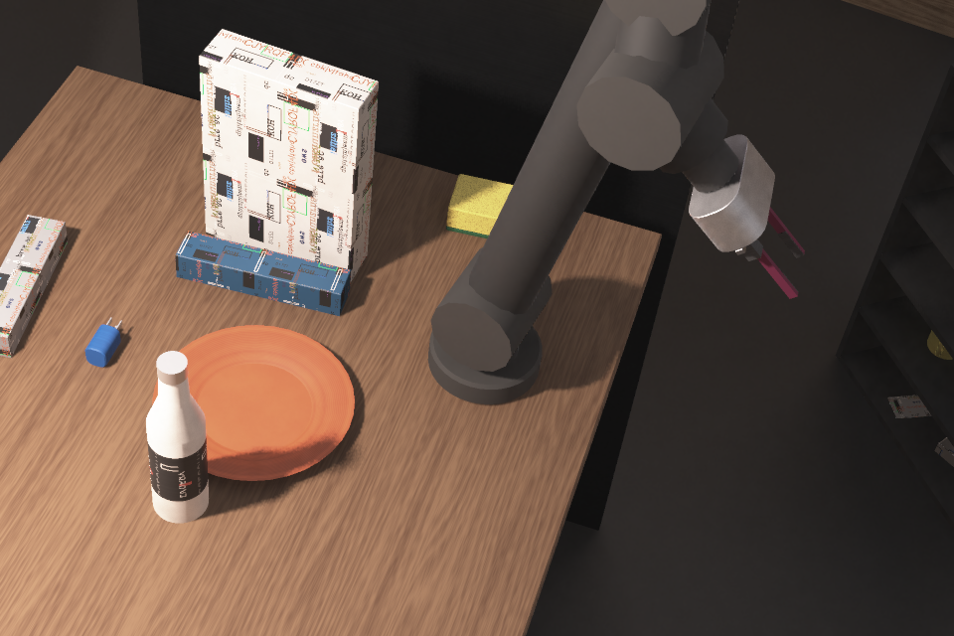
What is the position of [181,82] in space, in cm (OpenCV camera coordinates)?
(-45.2, -35.9, 248.2)

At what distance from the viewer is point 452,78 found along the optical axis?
2.312 m

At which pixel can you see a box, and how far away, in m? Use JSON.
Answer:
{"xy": [27, 275], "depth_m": 1.911}

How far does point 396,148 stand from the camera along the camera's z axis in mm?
2441

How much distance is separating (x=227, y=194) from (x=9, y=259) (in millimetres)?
267

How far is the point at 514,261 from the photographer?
5.711 ft

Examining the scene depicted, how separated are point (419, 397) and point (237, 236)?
32.7cm

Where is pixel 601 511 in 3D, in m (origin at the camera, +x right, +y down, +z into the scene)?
(0.223, 0.346, 2.909)

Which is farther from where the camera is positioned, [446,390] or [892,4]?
[892,4]

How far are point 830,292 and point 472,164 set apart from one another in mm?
1263

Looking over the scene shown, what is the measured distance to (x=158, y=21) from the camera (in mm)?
2408

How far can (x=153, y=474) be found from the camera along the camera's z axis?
169.7 cm

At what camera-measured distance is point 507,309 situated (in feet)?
5.920

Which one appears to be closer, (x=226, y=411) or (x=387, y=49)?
(x=226, y=411)

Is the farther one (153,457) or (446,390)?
(446,390)

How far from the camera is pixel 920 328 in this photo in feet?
10.325

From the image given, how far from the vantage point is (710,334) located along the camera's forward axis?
330.4 cm

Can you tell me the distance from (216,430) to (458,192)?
464 millimetres
